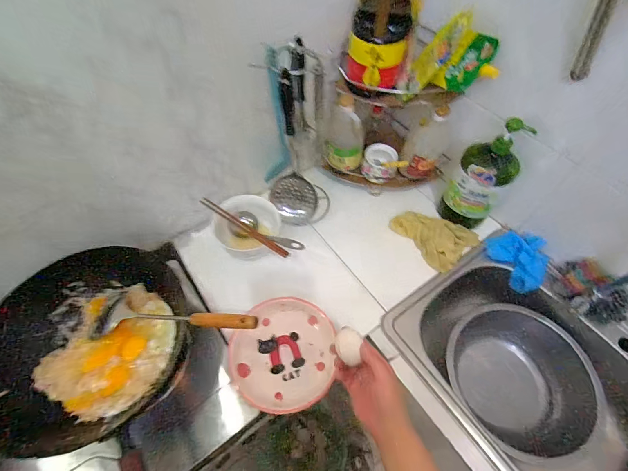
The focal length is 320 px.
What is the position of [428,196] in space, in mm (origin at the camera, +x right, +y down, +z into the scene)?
(299, -103, 827)

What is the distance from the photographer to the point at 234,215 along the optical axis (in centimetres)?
74.3

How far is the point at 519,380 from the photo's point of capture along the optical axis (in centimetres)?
72.0

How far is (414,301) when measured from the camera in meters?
0.669

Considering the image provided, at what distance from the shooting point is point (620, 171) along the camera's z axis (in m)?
0.544

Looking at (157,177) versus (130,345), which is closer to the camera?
(130,345)

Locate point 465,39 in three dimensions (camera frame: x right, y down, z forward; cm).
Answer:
(28.8, -37.2, 60.1)

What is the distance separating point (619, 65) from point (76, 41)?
0.783 m

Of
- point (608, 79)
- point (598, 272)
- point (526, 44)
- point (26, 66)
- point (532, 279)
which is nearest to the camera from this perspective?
point (26, 66)

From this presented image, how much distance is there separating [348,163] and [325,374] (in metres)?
0.492

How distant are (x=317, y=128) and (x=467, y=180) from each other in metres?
0.332

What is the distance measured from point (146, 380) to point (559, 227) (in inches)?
33.65

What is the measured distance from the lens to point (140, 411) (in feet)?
1.701

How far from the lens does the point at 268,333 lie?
2.075 feet

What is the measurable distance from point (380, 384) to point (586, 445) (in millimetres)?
507

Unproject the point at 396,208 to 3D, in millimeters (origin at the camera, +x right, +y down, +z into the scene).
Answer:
(220, -73, 844)

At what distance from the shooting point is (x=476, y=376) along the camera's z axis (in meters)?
0.761

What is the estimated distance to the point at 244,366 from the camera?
1.948 feet

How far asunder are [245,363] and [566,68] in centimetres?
76.0

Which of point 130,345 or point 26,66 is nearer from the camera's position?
point 26,66

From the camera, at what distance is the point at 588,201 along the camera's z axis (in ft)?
1.998

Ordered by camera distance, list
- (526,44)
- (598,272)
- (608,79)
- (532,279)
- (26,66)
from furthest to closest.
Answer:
(532,279), (598,272), (526,44), (608,79), (26,66)

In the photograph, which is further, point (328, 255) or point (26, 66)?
point (328, 255)
